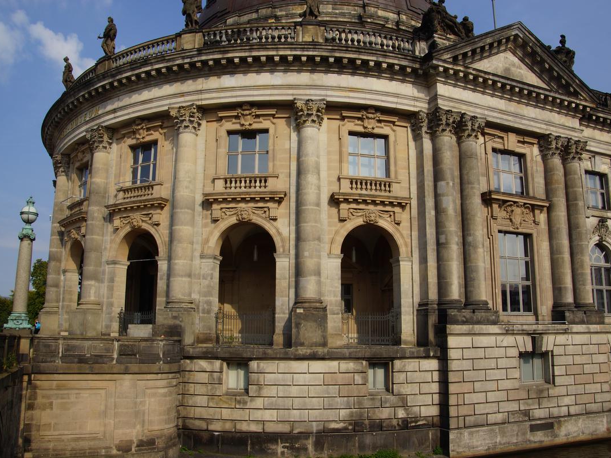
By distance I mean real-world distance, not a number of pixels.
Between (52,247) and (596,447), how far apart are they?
86.3ft

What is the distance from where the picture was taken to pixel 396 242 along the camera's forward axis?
2175 centimetres

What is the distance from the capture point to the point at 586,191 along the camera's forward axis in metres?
27.4

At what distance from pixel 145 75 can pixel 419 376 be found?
1593 centimetres

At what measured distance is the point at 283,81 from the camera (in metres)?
21.2

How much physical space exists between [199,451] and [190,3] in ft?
57.3

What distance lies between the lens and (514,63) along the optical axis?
24278mm

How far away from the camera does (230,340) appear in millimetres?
21245

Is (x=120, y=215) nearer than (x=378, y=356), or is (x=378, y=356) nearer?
(x=378, y=356)

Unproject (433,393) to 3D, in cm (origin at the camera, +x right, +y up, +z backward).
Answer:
(464, -596, -1988)

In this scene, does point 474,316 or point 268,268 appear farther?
point 268,268

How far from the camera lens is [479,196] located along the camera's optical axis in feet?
72.5

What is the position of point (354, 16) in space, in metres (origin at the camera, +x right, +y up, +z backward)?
(2.71, 11.69, -30.13)

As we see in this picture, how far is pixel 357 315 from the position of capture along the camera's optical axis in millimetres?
23590

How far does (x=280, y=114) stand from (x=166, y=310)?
8.69 metres

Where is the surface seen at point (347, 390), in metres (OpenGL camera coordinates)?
(1.43, -5.53, -18.75)

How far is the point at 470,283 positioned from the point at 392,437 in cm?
657

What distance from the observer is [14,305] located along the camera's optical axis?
2236 cm

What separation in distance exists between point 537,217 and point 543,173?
90.7 inches

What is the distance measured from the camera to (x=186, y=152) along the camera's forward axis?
70.6 feet
